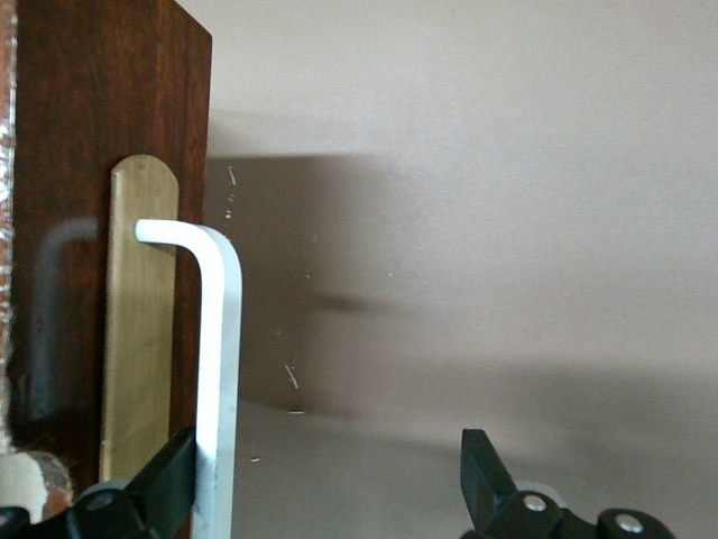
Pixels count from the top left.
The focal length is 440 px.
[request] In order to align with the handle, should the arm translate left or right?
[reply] left
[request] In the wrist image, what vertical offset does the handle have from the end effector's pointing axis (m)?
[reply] up: 0.066
